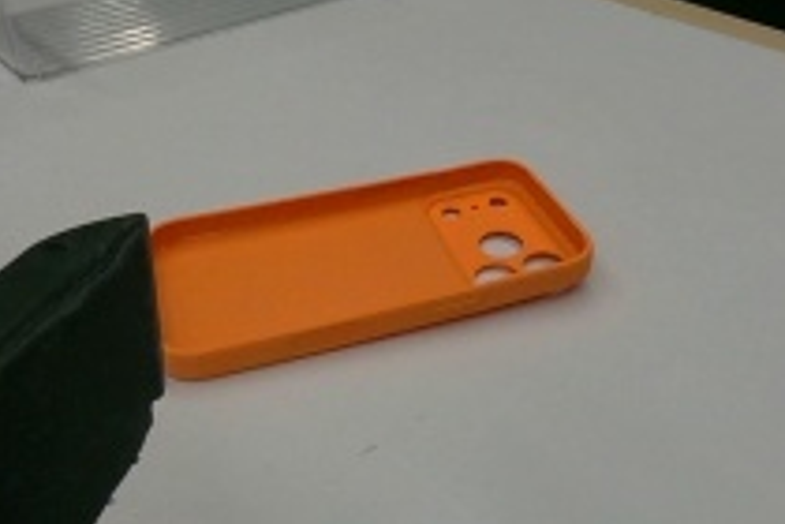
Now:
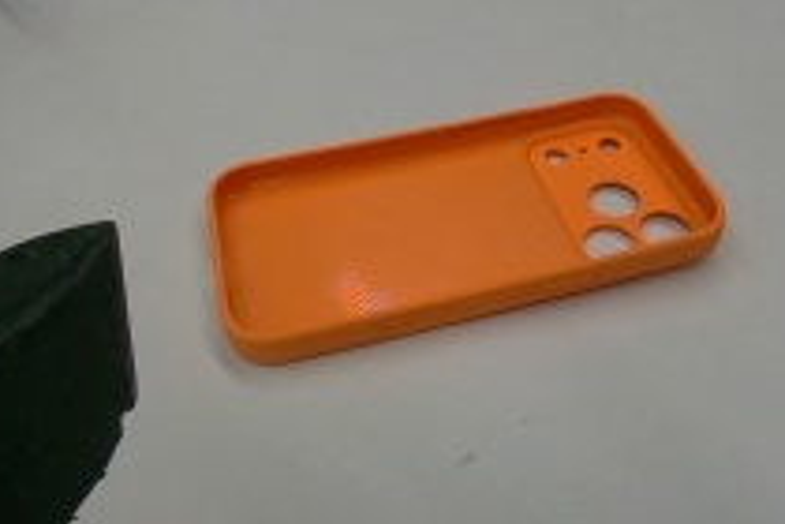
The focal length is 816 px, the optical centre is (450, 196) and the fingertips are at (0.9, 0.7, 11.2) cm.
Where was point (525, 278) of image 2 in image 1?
[422, 301]
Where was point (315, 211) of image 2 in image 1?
[239, 256]
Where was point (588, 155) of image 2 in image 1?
[479, 211]
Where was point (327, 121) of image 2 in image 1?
[249, 188]
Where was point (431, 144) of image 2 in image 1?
[342, 202]
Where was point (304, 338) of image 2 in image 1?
[227, 353]
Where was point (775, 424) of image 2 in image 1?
[641, 414]
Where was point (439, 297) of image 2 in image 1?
[345, 316]
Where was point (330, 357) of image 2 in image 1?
[247, 373]
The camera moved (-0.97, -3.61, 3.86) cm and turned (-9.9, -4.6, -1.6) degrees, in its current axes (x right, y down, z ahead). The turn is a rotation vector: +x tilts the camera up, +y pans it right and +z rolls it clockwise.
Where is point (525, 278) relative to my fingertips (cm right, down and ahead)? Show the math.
Match in image 1: (422, 301)
Lens distortion: small
Corrected for the turn = (422, 301) rotated by (9.9, 4.6, 1.6) degrees = (487, 159)
Disparity in y = 159 - 278 = -119 px
Pixels from centre = 159 - 196 = -37 px
Depth = (focal length * move down - pixels from centre * move ahead) / disparity = (816 * (-3.61) - (-37) * 3.86) / (-119) = (-2945.76 - (-142.82)) / (-119) = -2802.94 / (-119) = 23.6 cm
Right of the camera = (x - centre x) * depth / focal length = (525 - 450) * 23.6 / 816 = 2.2 cm
Down from the camera = (y - centre y) * depth / focal length = (278 - 196) * 23.6 / 816 = 2.4 cm
From the fingertips = (right, down, depth) - fingertips = (2.2, 2.4, 23.6) - (0.9, 0.7, 11.2) = (1.3, 1.7, 12.4) cm
Between the fingers? no
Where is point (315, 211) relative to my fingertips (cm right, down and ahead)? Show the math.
Match in image 1: (239, 256)
Lens distortion: small
Corrected for the turn = (239, 256) rotated by (9.9, 4.6, 1.6) degrees = (308, 110)
Disparity in y = 110 - 211 = -101 px
Pixels from centre = 110 - 196 = -86 px
Depth = (focal length * move down - pixels from centre * move ahead) / disparity = (816 * (-3.61) - (-86) * 3.86) / (-101) = (-2945.76 - (-331.96)) / (-101) = -2613.8 / (-101) = 25.9 cm
Right of the camera = (x - centre x) * depth / focal length = (315 - 450) * 25.9 / 816 = -4.3 cm
Down from the camera = (y - centre y) * depth / focal length = (211 - 196) * 25.9 / 816 = 0.5 cm
From the fingertips = (right, down, depth) - fingertips = (-4.3, 0.5, 25.9) - (0.9, 0.7, 11.2) = (-5.2, -0.2, 14.7) cm
Between the fingers? no
